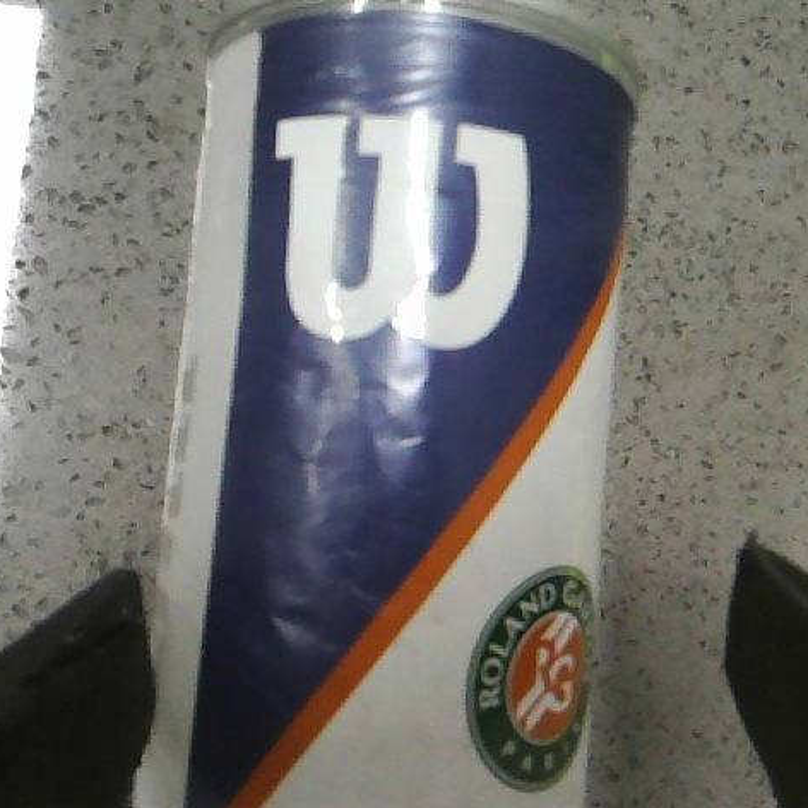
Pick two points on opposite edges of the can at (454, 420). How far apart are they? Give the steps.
Physical size: about 5.2 cm
Endpoints: (177, 400), (604, 432)
Size in the image = sqrt((604 - 177)^2 + (432 - 400)^2) = 428 px
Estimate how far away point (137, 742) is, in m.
0.106
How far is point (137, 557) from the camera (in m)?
0.168
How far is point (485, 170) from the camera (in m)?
0.094
